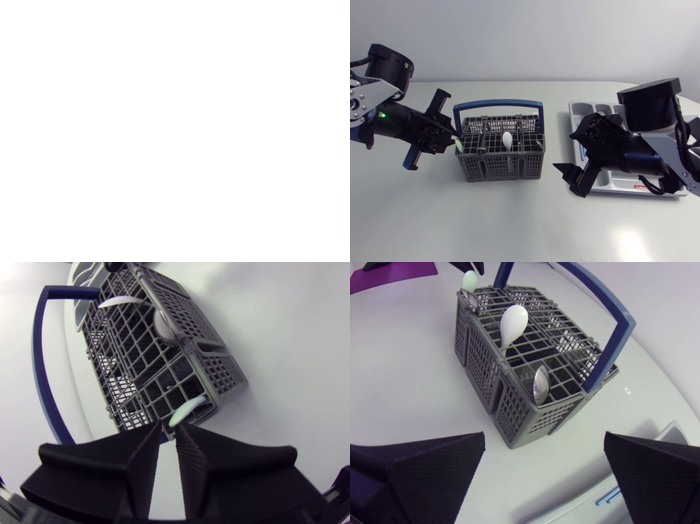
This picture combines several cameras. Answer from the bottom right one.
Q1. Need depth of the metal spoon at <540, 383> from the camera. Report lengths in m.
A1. 0.158 m.

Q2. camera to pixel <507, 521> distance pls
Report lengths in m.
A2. 0.204 m.

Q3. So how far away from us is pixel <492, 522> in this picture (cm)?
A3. 19.9 cm.

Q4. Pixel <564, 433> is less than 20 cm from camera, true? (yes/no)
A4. No.

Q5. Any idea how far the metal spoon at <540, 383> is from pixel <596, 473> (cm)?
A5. 20.2 cm.

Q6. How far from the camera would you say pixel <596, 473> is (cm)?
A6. 27.3 cm.

